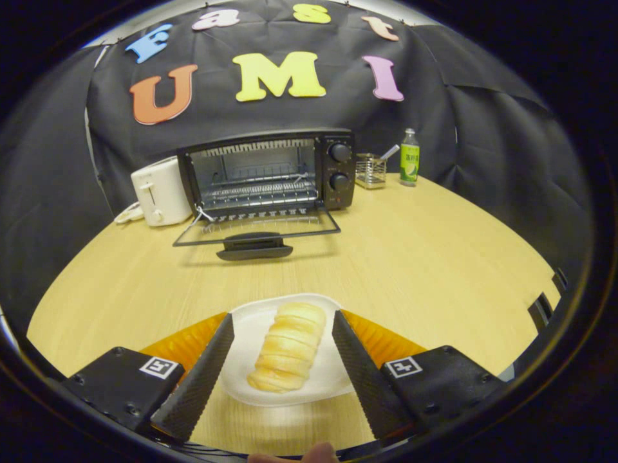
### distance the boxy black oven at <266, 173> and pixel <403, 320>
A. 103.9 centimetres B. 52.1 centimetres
B.

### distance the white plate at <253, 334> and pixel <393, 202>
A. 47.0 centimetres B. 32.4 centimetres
A.

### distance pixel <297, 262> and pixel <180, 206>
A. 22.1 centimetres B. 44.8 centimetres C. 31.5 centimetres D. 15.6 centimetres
C.

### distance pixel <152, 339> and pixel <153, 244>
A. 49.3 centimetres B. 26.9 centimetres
B.

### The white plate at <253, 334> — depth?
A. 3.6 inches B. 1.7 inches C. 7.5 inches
C.

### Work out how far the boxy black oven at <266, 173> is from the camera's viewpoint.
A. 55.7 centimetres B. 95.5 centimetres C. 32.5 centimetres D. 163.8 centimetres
A.

